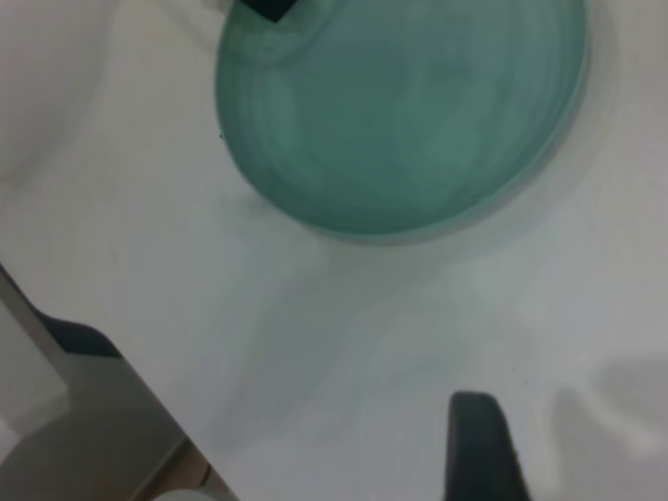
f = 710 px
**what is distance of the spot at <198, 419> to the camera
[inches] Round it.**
16

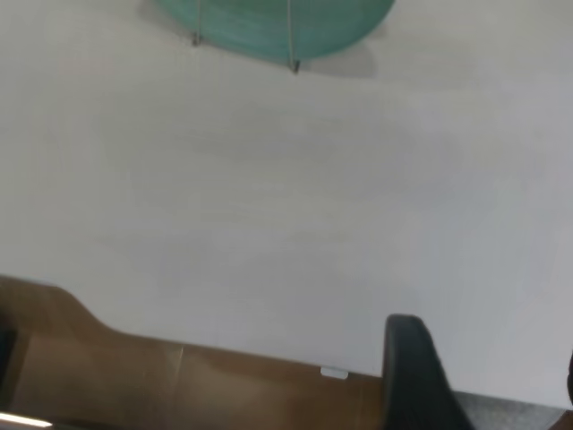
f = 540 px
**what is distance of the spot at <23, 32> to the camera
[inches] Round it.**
17

